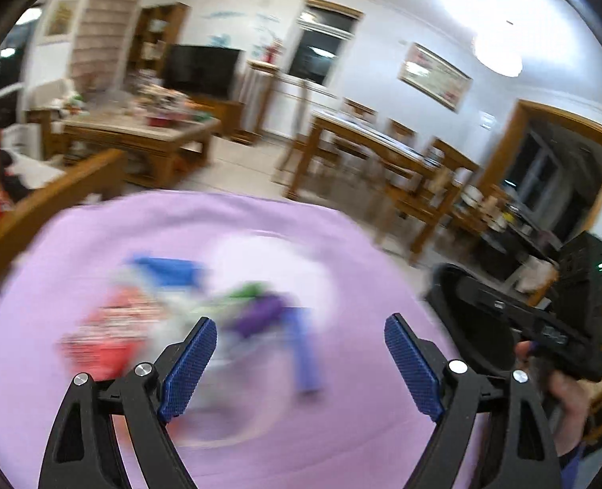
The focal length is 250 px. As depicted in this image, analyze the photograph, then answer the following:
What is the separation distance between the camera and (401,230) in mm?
2423

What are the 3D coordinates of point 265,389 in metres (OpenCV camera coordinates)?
(-0.030, 0.121, 0.178)

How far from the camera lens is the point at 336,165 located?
214.2cm

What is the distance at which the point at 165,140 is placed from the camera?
1.245 metres

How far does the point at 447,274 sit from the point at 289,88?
331.7 cm

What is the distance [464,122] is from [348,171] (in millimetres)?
1992

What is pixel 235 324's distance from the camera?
0.598 ft

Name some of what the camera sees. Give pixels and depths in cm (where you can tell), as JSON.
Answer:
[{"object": "red wrapper", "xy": [111, 330]}, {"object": "cluttered coffee table", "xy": [147, 128], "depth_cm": 128.5}, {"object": "lilac tablecloth", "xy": [266, 445], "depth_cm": 13.9}, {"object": "bin", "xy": [465, 326]}, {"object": "lilac strip", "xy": [306, 354], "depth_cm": 21.1}]

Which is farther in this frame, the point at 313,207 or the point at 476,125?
the point at 476,125

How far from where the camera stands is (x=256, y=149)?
9.381ft

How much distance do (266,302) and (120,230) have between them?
0.206m

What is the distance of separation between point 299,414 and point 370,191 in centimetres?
309.3

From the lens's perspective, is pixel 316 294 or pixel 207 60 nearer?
pixel 316 294

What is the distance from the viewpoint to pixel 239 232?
1.035ft

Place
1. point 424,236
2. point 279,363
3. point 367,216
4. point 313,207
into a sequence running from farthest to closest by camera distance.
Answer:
point 367,216, point 424,236, point 313,207, point 279,363

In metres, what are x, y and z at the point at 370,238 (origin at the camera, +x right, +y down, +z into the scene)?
(0.589, -0.057, 2.029)

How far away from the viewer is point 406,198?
1.719 meters

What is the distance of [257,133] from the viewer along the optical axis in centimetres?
299.2
